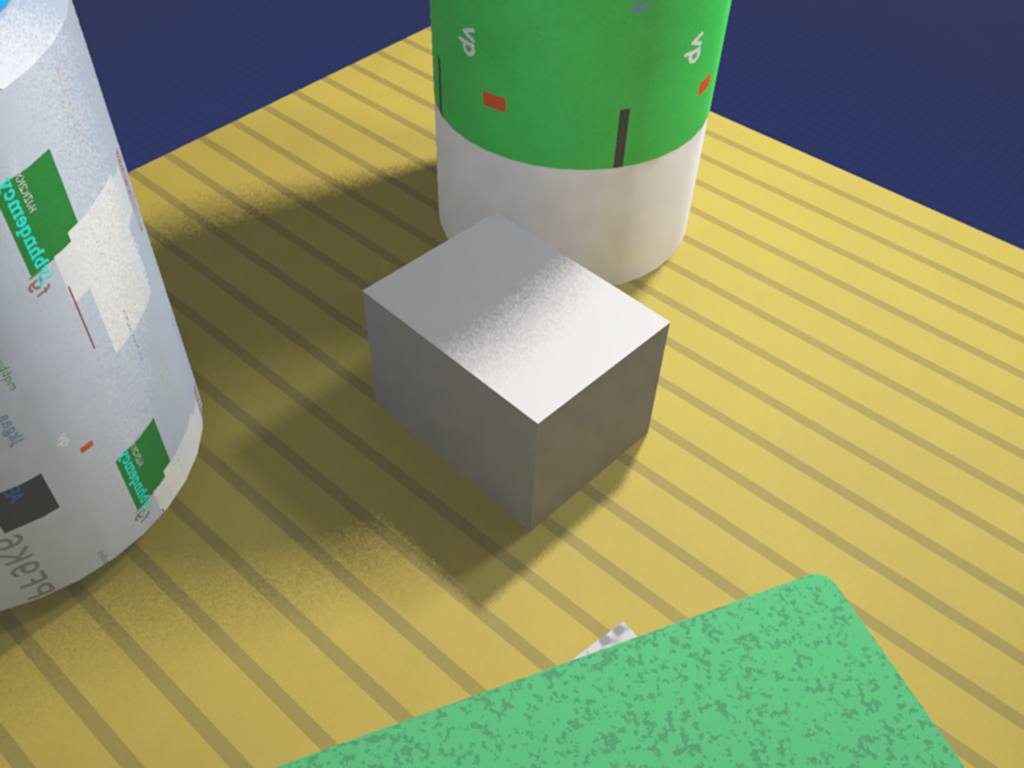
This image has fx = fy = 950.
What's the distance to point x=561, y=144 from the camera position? Looks like 0.232m.
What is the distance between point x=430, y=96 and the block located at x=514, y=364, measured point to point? Around 0.173m, point to point.
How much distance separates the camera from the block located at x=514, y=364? It's roughly 0.195m from the lens.
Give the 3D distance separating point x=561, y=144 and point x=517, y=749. They're about 0.143m apart.
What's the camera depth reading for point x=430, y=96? Roughly 0.335m.
